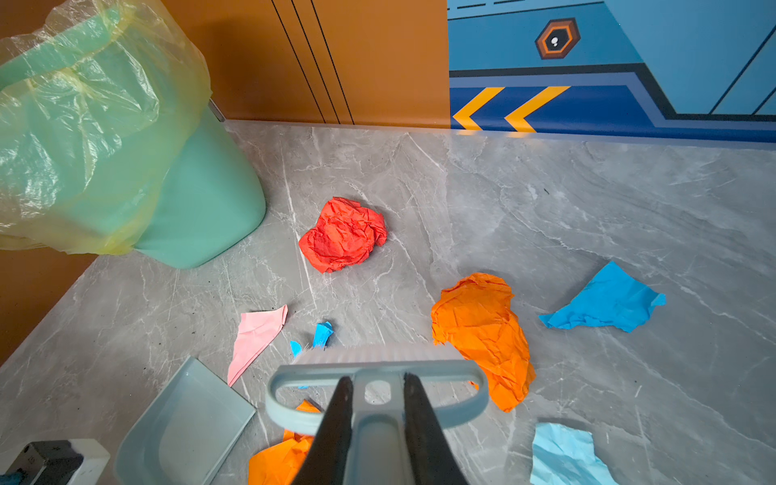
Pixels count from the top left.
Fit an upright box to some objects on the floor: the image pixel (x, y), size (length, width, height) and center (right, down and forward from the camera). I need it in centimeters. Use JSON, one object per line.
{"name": "orange crumpled paper", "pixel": [345, 233], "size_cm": [10.5, 8.9, 3.4], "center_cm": [-6.1, -0.6, 37.5]}

